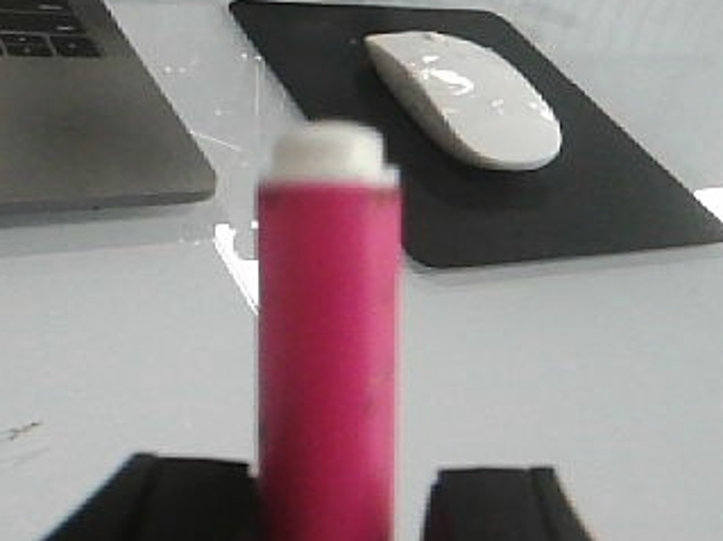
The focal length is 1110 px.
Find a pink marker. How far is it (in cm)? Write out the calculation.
Location: (329, 191)
Edges: (261, 499), (390, 499)
Apparent span = 390 − 261 = 129 px
Real span ≈ 1.2 cm
Distance = focal length × real span ÷ apparent span = 1110 × 1.2 ÷ 129 = 10.3 cm
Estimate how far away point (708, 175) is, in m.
0.526
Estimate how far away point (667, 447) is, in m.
0.361
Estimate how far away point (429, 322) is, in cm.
38.0
